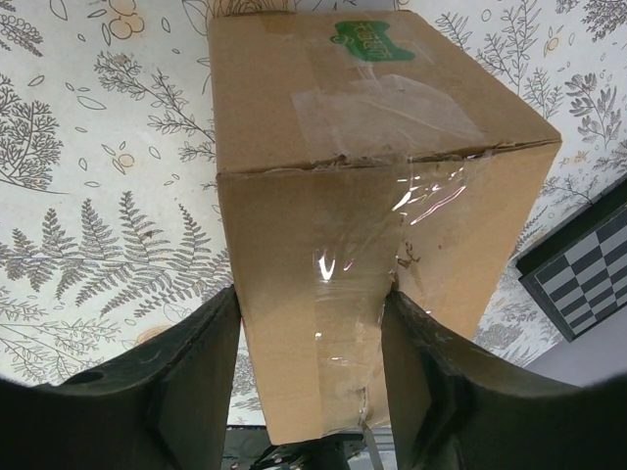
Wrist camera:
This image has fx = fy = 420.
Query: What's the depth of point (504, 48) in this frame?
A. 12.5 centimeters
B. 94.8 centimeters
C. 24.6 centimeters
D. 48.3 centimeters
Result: C.
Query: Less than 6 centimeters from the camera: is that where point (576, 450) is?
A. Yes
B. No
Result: A.
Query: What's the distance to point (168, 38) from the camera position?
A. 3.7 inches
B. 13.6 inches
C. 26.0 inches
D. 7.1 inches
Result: D.
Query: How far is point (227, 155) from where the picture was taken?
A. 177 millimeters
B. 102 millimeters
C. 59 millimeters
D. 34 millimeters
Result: B.
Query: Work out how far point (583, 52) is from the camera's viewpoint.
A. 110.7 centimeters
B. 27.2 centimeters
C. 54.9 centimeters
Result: B.
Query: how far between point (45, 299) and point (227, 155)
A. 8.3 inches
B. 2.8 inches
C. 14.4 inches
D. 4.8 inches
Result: A.
